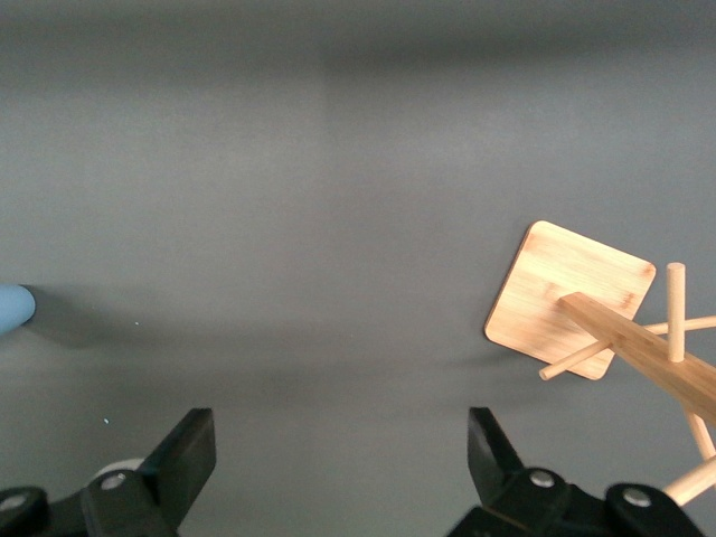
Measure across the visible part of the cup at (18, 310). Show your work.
Real size ≈ 5.8 cm
Edge pixels: (18, 284), (18, 327)
Apparent size = 327 - 284 = 43 px
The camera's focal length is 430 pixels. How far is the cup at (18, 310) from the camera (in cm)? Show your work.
Depth = focal length × real size / apparent size = 430 × 5.8 / 43 = 58.0 cm
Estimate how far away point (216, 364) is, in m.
0.591
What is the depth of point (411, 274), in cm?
55.5
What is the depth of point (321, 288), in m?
0.565
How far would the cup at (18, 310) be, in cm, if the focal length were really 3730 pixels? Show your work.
Depth = focal length × real size / apparent size = 3730 × 5.8 / 43 = 503.1 cm
